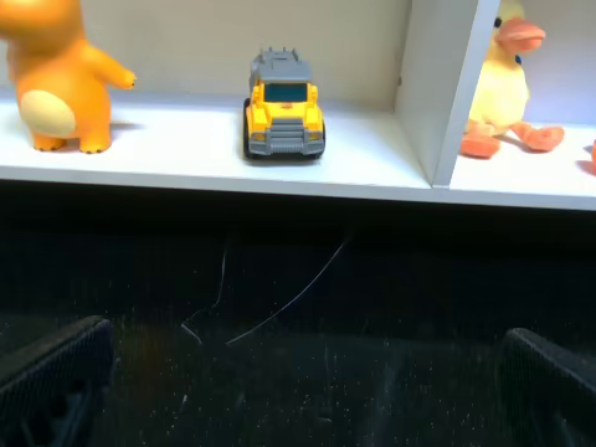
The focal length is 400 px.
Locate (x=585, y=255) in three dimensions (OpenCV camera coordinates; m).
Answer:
(0.266, 0.029, 0.379)

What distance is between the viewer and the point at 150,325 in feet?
0.946

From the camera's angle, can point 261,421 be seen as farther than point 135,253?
No

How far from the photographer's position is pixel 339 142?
35.6cm

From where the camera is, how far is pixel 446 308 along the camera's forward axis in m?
0.316

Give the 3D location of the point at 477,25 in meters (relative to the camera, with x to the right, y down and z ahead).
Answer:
(0.106, -0.117, 0.240)

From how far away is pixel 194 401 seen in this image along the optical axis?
0.240 m

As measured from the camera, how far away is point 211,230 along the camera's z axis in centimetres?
38.9

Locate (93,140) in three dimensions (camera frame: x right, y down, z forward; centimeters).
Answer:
(-16.4, -6.6, 31.6)

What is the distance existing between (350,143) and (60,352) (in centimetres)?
30.7

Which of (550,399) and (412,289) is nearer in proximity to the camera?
(550,399)

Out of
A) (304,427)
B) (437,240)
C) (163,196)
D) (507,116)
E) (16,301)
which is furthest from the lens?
(163,196)

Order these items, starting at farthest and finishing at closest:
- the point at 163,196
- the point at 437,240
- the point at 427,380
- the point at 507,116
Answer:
1. the point at 163,196
2. the point at 437,240
3. the point at 507,116
4. the point at 427,380

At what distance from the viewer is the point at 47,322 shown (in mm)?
286

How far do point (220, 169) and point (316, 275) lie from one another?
4.68 inches

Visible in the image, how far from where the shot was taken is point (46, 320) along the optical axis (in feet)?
0.942

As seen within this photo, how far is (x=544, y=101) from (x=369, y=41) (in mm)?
181

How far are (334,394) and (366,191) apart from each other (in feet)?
0.463

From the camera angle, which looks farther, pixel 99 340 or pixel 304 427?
pixel 304 427

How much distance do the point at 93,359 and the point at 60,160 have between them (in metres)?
0.270

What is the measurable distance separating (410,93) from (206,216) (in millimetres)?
229

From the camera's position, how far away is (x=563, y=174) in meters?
0.314

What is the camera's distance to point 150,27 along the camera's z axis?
0.415 meters
